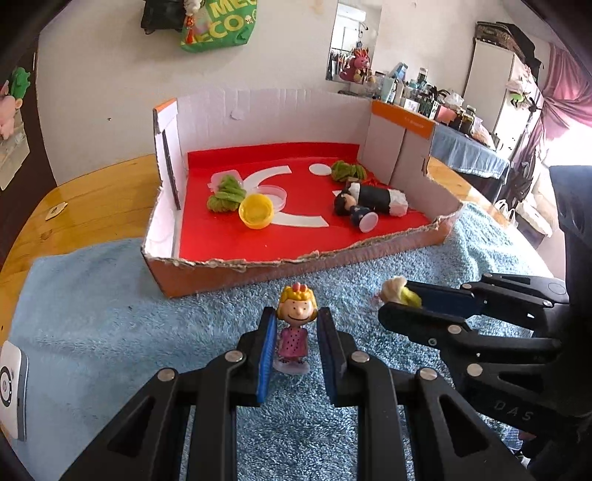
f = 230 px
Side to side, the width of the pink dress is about 0.013 m.
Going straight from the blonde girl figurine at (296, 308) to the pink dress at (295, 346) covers 0.020 m.
